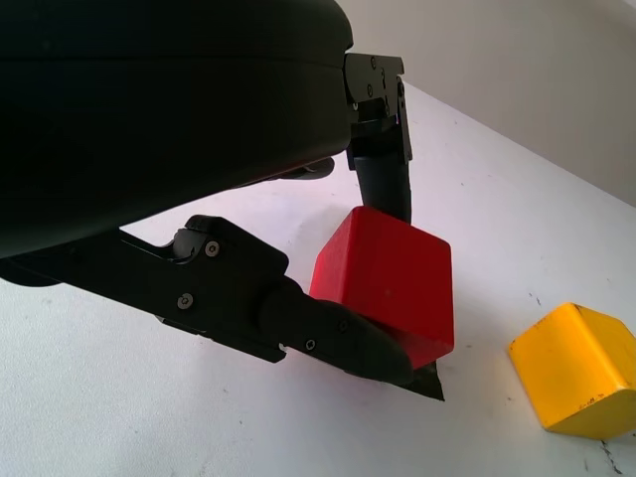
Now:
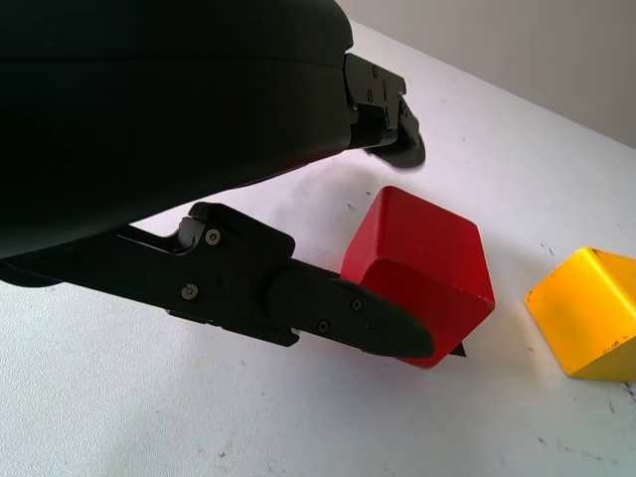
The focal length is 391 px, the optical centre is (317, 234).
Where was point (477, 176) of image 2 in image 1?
[471, 219]
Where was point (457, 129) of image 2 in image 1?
[456, 172]
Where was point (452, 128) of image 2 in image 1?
[451, 171]
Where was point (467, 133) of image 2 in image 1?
[465, 177]
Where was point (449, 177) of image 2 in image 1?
[443, 218]
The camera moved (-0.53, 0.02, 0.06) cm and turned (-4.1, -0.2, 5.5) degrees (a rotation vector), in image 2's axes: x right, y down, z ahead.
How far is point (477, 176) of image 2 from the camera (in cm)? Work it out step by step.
In image 1: (471, 219)
Lens distortion: small
Without the rotation = (471, 219) rotated by (4.1, 0.2, -5.5) degrees = (470, 176)
Parallax in x = 470 - 477 = -7 px, too small to triangulate
Depth ≈ 31.6 cm
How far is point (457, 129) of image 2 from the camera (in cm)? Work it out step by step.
In image 1: (456, 172)
Lens distortion: small
Without the rotation = (456, 172) rotated by (4.1, 0.2, -5.5) degrees = (452, 129)
Parallax in x = 452 - 457 = -5 px, too small to triangulate
Depth ≈ 36.2 cm
